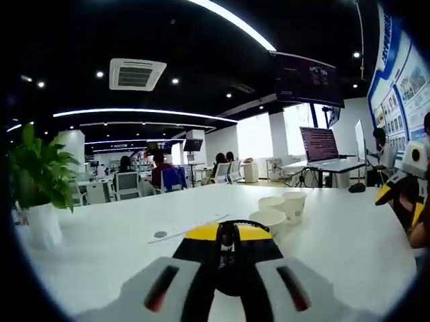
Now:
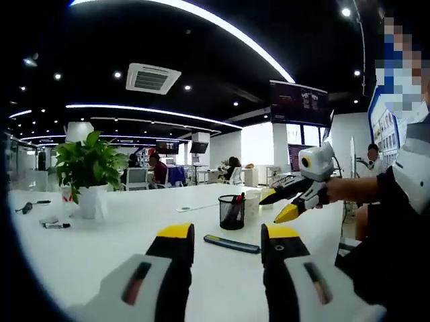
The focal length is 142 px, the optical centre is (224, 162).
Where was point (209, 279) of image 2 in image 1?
out of view
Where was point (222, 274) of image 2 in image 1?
out of view
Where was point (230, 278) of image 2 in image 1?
out of view
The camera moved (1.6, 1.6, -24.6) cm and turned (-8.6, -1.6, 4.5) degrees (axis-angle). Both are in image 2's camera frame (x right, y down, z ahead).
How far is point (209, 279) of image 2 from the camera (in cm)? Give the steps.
Same point in image 1: out of view, so can't triangulate
Depth: about 19.0 cm
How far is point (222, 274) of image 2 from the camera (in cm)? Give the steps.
Same point in image 1: out of view, so can't triangulate
Depth: about 20.5 cm
